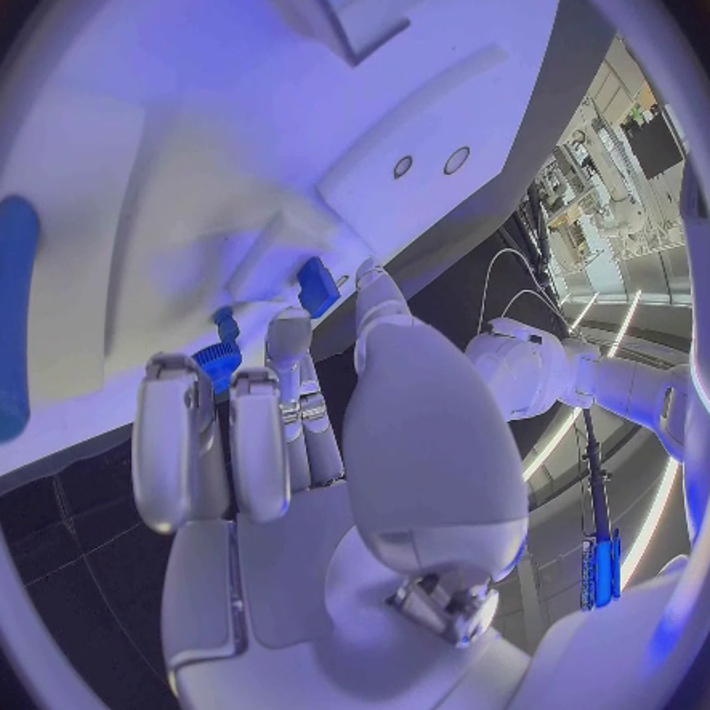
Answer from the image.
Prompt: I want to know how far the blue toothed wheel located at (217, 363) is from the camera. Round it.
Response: 15 centimeters

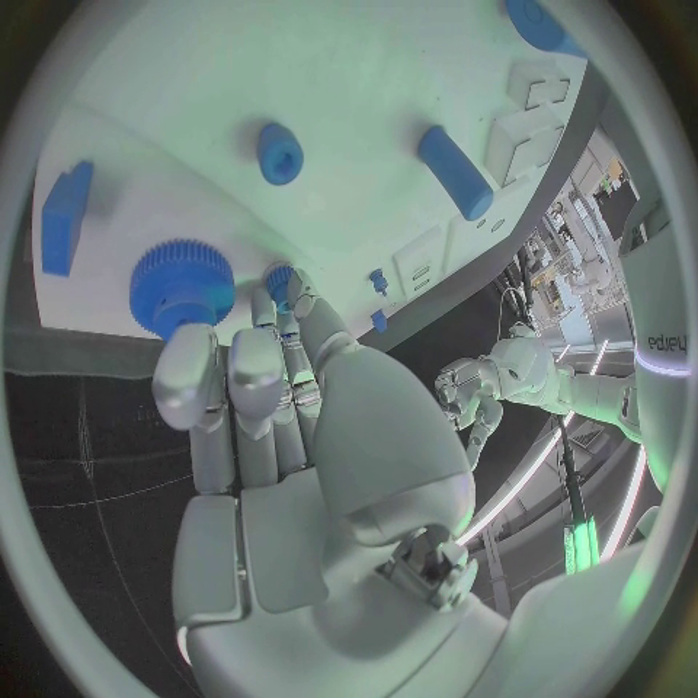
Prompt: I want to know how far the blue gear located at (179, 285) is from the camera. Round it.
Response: 7 centimeters

